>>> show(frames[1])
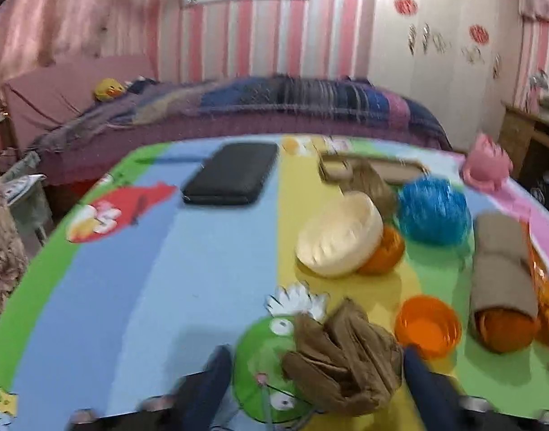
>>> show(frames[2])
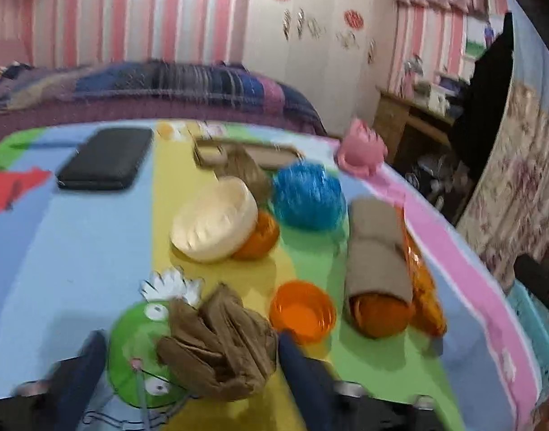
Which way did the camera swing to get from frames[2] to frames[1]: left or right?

left

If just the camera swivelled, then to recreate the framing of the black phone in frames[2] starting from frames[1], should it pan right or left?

right

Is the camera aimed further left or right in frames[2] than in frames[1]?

right

